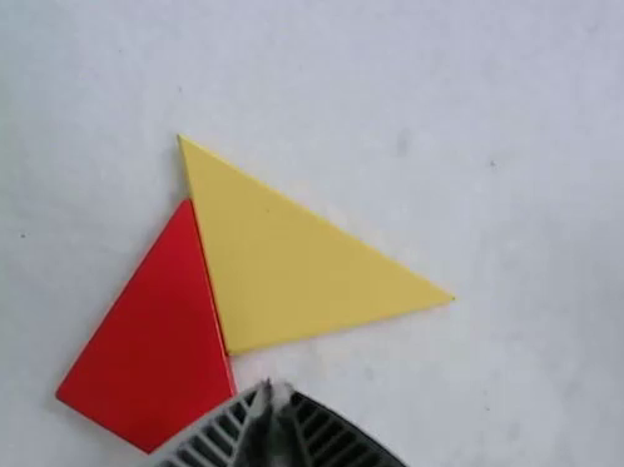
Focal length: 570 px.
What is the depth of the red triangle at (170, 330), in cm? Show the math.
Actual size ≈ 3.7 cm
Opposite edges: (119, 296), (230, 370)
Size in the image = √((230 - 119)² + (370 - 296)²) = 133 px
Distance = focal length · actual size / size in the image = 570 · 3.7 / 133 = 15.9 cm
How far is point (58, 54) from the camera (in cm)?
16.6
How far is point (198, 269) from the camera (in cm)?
16.0
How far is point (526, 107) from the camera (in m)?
0.162
